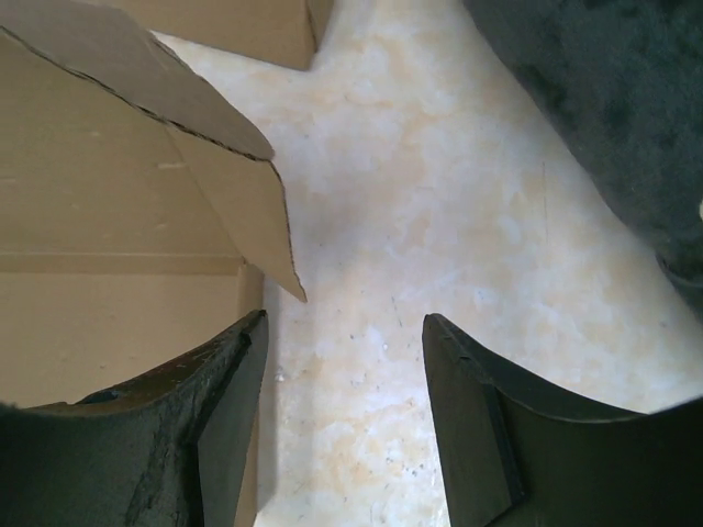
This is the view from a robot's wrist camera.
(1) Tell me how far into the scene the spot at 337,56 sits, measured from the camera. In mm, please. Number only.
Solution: 359
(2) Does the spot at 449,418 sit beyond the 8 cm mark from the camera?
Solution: Yes
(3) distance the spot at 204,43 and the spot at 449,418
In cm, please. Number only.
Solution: 37.1
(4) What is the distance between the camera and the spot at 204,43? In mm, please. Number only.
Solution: 361
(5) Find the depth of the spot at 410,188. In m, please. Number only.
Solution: 0.343
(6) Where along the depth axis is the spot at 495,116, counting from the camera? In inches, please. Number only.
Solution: 13.7
